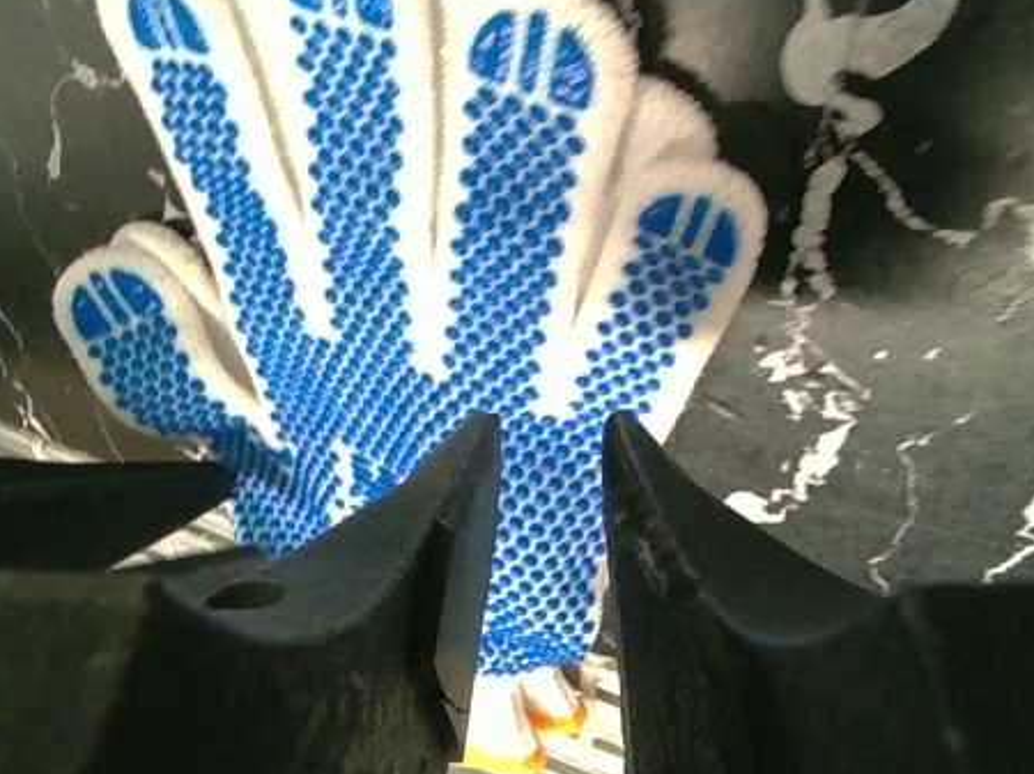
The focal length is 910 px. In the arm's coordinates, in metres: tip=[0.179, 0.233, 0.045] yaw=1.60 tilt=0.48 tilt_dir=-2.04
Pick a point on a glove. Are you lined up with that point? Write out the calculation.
Glove: at (456, 217)
Spot straight below the gripper: (600, 359)
Error right in the image ≈ -0.027 m
Error up in the image ≈ 0.024 m
Image right, in the arm's axes = (cos(yaw), sin(yaw)) = (cos(1.60), sin(1.60)) = (-0.029, 1.000)
Image up, in the arm's axes = (-sin(yaw), cos(yaw)) = (-1.000, -0.029)
Move = error right × image right + error up × image up = -0.027 × (-0.029, 1.000) + 0.024 × (-1.000, -0.029) = (-0.023, -0.028) m
Target = tip + move = (0.179, 0.233) + (-0.023, -0.028) = (0.156, 0.205) m
Distance to move = √((-0.023)² + (-0.028)²) = 0.036 m
Lined up (within 0.02 m)? 0.036 ≥ 0.02, so no
